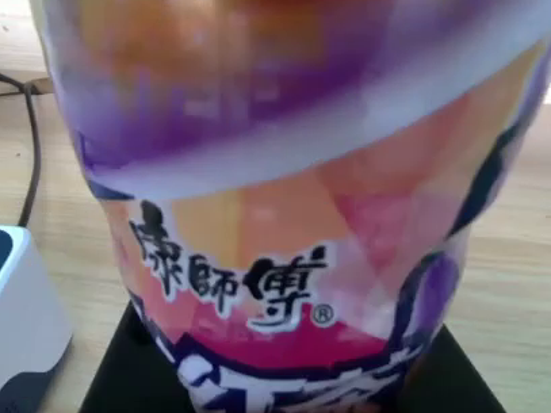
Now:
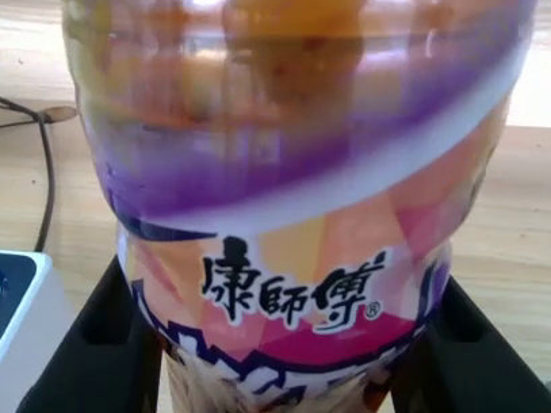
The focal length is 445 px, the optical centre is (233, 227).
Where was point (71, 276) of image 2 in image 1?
[55, 256]
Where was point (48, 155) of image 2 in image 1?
[34, 127]
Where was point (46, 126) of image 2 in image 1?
[33, 97]
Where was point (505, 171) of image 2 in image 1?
[525, 149]
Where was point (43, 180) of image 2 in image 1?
[29, 154]
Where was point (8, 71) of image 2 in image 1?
out of view
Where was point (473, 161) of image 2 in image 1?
moved
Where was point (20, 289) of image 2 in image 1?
out of view
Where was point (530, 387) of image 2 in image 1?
on the gripper
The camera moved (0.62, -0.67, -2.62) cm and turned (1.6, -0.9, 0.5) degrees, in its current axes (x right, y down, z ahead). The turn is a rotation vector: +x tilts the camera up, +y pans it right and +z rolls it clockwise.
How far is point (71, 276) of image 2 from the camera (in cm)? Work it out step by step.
Match in image 1: (55, 256)
Lens distortion: small
With the camera's turn undone = (55, 256) rotated by (-1.6, 0.9, -0.5) degrees = (63, 270)
Parallax in x = 63 - 71 = -8 px, too small to triangulate
Depth ≈ 29.6 cm
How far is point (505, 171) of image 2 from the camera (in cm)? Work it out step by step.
Match in image 1: (525, 149)
Lens distortion: small
With the camera's turn undone = (525, 149) rotated by (-1.6, 0.9, -0.5) degrees = (533, 158)
Parallax in x = 533 - 505 = 28 px
Pixels from centre = 533 - 233 = 300 px
Depth = (focal length · move right - pixels from centre · move ahead) / parallax = (445 · 0.62 - 300 · (-2.62)) / 28 = (275.9 - (-786)) / 28 = 1061.9 / 28 = 37.9 cm
